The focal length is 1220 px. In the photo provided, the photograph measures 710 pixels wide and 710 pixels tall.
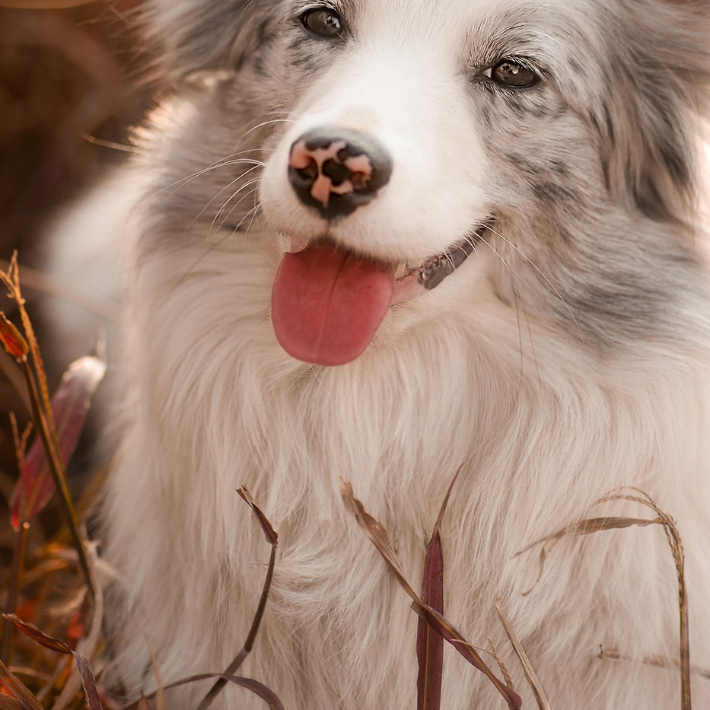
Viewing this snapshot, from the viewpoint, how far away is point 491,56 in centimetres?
218

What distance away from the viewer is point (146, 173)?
258cm

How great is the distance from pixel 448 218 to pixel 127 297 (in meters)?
0.85

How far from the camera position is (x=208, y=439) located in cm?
229

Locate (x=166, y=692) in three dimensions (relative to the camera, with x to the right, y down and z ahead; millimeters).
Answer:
(-350, 632, 2334)

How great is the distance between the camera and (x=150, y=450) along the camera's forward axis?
7.87ft

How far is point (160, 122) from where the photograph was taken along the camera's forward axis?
2656 mm

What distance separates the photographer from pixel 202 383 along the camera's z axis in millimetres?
2293

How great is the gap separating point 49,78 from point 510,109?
219cm

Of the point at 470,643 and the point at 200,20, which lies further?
the point at 200,20

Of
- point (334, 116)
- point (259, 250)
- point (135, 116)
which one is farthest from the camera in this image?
point (135, 116)

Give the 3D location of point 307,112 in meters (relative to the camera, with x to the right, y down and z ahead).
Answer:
(-0.08, -0.41, 2.08)

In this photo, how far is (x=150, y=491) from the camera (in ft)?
7.93

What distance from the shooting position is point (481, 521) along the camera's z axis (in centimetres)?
218

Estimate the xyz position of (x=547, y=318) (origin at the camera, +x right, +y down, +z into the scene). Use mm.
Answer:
(352, -67, 2213)

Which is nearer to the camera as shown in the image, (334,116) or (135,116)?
(334,116)

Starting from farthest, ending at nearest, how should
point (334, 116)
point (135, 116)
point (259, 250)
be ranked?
point (135, 116) → point (259, 250) → point (334, 116)

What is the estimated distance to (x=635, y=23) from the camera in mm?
2343

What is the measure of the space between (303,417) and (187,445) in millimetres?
243

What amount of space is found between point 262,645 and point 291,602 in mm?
107

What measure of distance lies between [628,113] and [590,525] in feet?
2.73

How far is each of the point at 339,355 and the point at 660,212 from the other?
2.48 feet
